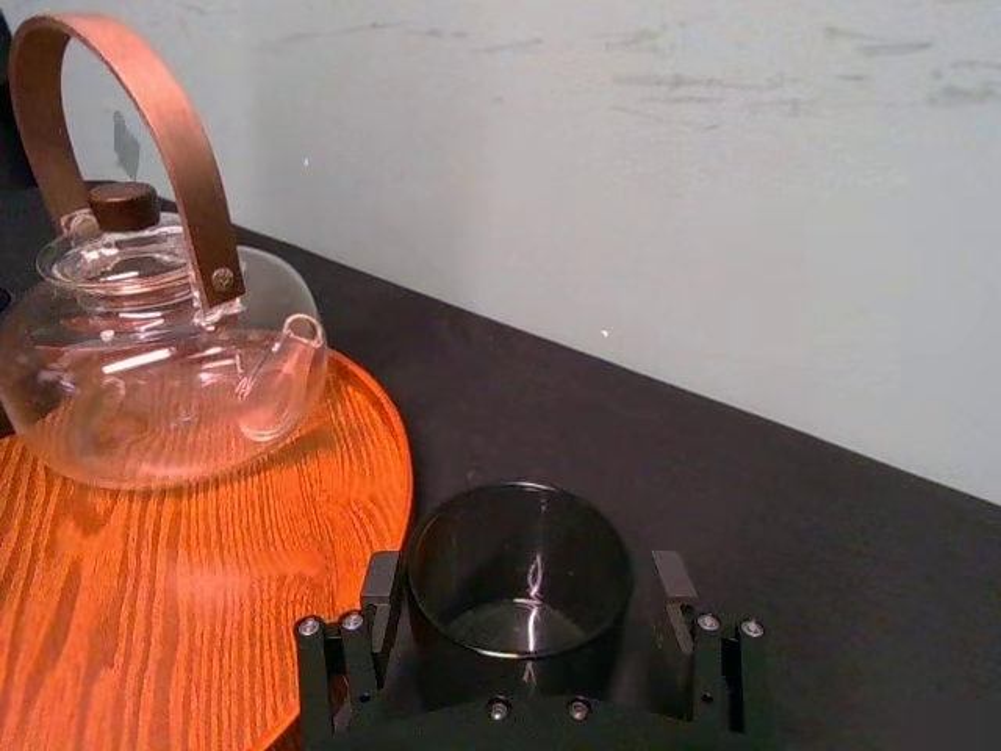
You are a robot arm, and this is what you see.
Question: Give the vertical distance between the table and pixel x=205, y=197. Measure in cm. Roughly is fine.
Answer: 13 centimeters.

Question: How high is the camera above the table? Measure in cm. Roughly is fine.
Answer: 19 centimeters.

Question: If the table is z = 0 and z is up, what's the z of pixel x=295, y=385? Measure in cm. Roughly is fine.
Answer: 5 centimeters.

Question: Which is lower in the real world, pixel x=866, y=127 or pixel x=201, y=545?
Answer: Pixel x=201, y=545.

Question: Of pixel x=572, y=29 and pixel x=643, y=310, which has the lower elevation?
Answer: Pixel x=643, y=310.

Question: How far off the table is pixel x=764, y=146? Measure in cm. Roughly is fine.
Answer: 14 centimeters.

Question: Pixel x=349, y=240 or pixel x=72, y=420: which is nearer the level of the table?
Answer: Pixel x=349, y=240.

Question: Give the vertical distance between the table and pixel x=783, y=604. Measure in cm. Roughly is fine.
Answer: 0 centimeters.

